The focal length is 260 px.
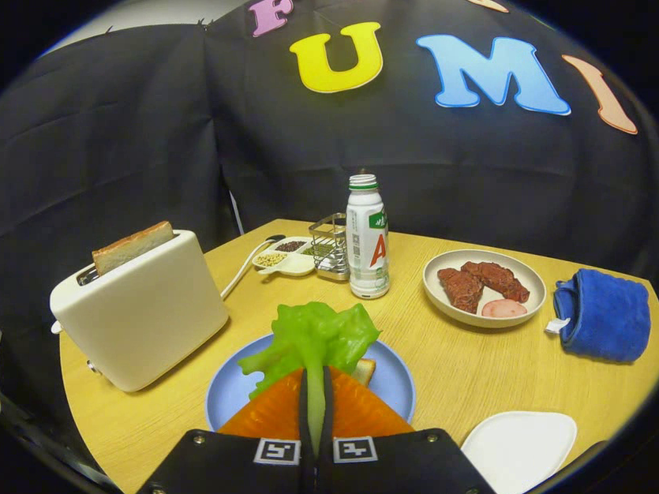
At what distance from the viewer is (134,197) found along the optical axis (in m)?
0.752

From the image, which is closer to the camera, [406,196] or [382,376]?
[382,376]

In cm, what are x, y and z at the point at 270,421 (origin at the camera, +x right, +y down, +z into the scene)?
(-2.2, 7.6, 7.5)

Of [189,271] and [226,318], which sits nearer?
[189,271]

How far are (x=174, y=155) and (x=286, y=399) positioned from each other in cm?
110.0

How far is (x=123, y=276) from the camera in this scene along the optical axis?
8.26 inches

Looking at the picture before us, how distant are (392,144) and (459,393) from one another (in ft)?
2.102

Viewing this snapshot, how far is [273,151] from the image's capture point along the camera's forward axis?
33.15 inches

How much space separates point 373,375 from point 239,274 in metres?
0.377

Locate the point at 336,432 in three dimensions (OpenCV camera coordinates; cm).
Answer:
(0.4, 7.6, 6.9)

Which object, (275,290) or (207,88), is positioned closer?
(275,290)

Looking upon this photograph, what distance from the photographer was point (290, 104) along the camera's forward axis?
728 mm

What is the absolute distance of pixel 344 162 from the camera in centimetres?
71.9

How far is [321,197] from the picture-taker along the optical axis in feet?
2.669

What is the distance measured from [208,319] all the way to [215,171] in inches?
36.78

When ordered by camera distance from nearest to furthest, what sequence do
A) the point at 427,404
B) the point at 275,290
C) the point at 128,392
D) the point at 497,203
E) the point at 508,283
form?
the point at 427,404 → the point at 128,392 → the point at 508,283 → the point at 275,290 → the point at 497,203

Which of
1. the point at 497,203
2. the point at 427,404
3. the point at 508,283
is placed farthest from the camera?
the point at 497,203

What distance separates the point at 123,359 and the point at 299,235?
595 mm

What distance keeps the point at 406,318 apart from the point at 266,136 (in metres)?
0.824

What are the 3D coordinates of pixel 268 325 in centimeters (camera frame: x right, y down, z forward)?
(-9.0, 13.3, 35.9)

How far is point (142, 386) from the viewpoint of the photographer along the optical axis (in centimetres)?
21.8

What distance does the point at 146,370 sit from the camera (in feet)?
0.743

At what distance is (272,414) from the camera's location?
0.263 feet
